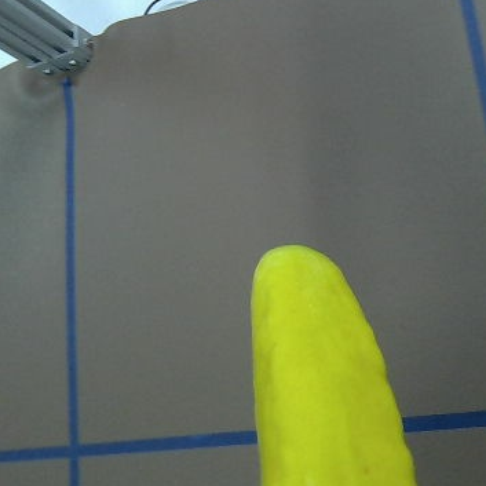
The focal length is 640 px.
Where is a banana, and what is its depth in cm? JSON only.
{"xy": [337, 477], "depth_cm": 14.7}
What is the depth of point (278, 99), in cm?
54.9
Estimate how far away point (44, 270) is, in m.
0.609
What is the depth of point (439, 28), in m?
0.504
